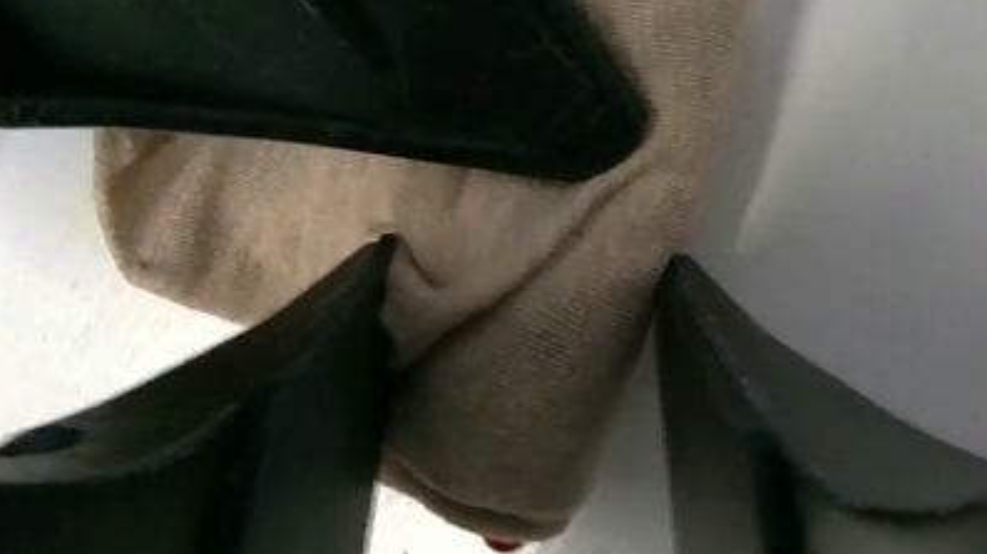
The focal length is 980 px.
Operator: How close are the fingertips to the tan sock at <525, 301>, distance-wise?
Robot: From the fingertips, the distance to the tan sock at <525, 301> comes to 0.010 m.
